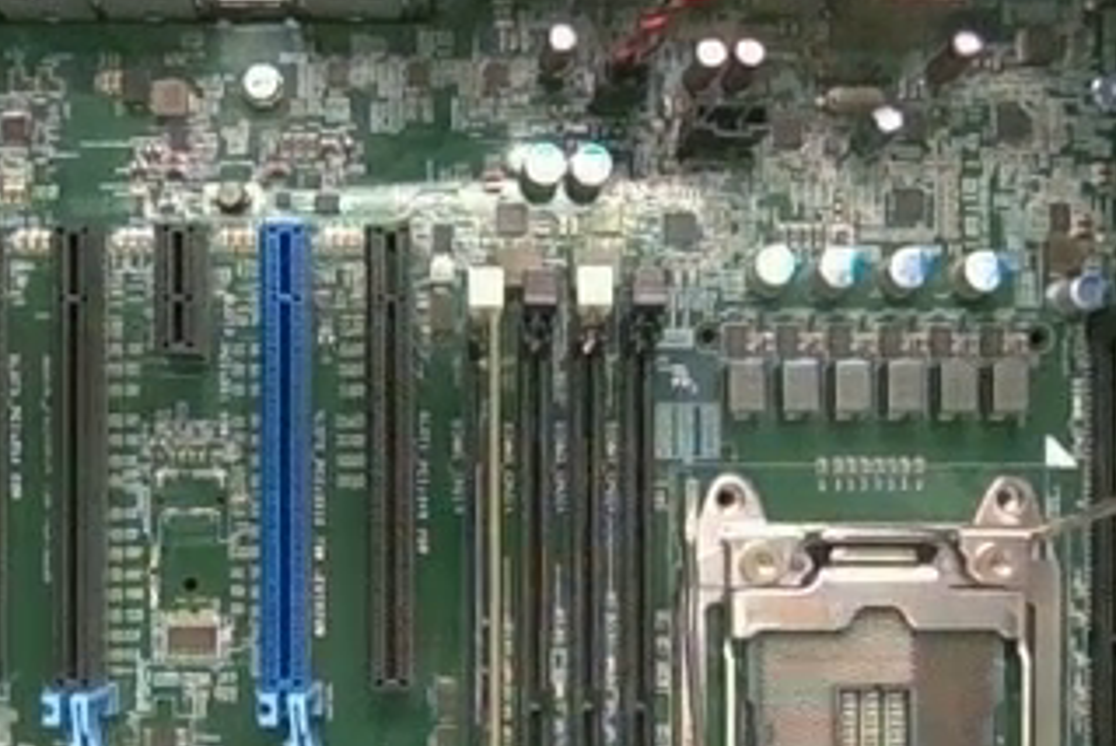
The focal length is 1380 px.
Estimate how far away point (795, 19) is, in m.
0.277
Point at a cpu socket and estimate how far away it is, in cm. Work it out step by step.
Pixel: (869, 667)
Edge pixels: (679, 736), (1061, 731)
Size in the image = √((1061 - 679)² + (736 - 731)²) = 382 px
True size ≈ 7.7 cm
Depth = focal length × true size / size in the image = 1380 × 7.7 / 382 = 27.8 cm
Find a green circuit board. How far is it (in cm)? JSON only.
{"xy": [131, 138], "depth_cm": 27.6}
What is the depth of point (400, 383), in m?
0.272
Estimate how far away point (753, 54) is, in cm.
26.5
